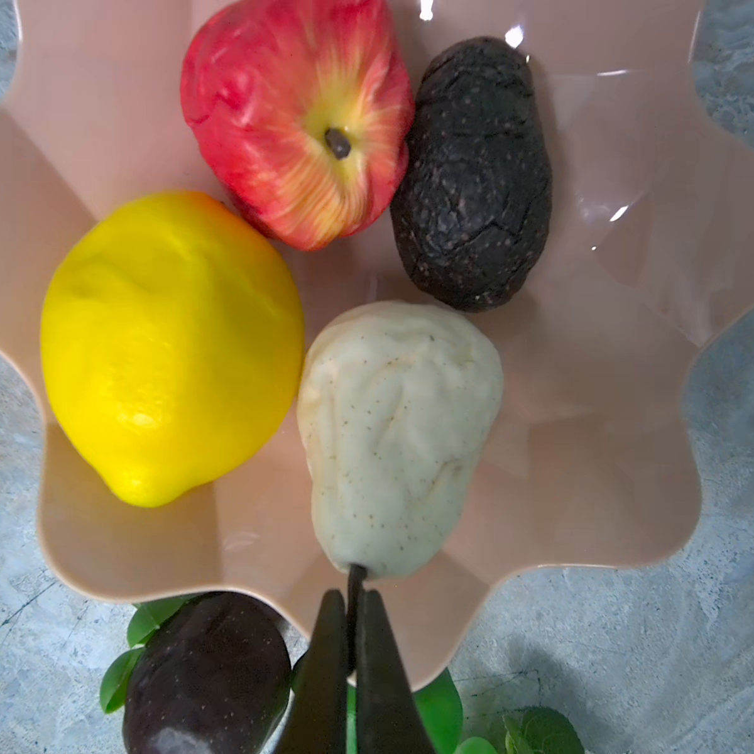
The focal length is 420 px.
**I'd like to know the width of the lemon at pixel <171, 320>. A rough figure will do.**
About 3 inches.

**camera to the lemon at pixel <171, 320> distance pls
A rough figure will do.**
About 4 inches.

**Now find how far the lemon at pixel <171, 320> is from the bowl at pixel <678, 224>. A rough figure will do.**
About 7 inches.

**Compare the depth of the bowl at pixel <678, 224> and the dark fruit at pixel <473, 195>. Which is farther?**
The bowl.

